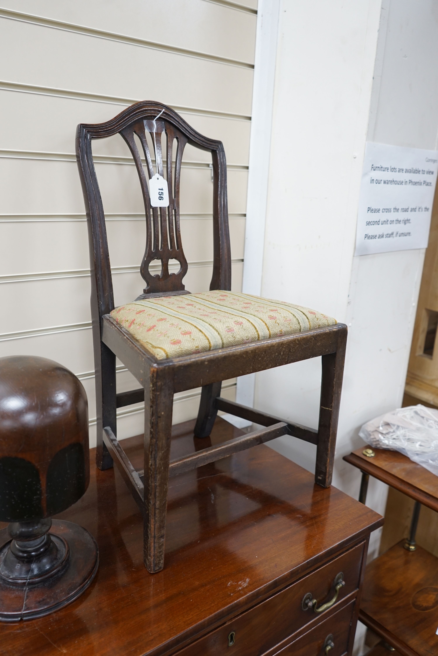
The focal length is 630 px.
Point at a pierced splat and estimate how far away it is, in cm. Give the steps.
Position in the image: (159, 216)
Opposite edges: (151, 120), (166, 291)
Size in pixels = √((166 − 151)² + (291 − 120)²) = 172 px
Actual size ≈ 42.0 cm
Depth = focal length × actual size ÷ size in pixels = 630 × 42.0 ÷ 172 = 153.8 cm
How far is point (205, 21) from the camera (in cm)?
163.6
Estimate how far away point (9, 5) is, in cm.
136.6
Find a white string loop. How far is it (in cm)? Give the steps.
Position in the image: (154, 141)
Opposite edges: (157, 172), (163, 107)
Size in pixels = √((163 − 157)² + (172 − 107)²) = 65 px
Actual size ≈ 15.5 cm
Depth = focal length × actual size ÷ size in pixels = 630 × 15.5 ÷ 65 = 150.2 cm
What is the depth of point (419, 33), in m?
1.53
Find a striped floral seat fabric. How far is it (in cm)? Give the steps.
Position in the image: (211, 322)
Opposite edges: (121, 324), (331, 318)
Size in pixels = √((331 − 121)² + (324 − 318)²) = 210 px
Actual size ≈ 43.6 cm
Depth = focal length × actual size ÷ size in pixels = 630 × 43.6 ÷ 210 = 130.8 cm
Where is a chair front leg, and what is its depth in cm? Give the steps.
Position in the image: (157, 464)
Opposite edges: (153, 572), (159, 370)
Size in pixels = √((159 − 153)² + (572 − 370)²) = 202 px
Actual size ≈ 37.8 cm
Depth = focal length × actual size ÷ size in pixels = 630 × 37.8 ÷ 202 = 117.9 cm
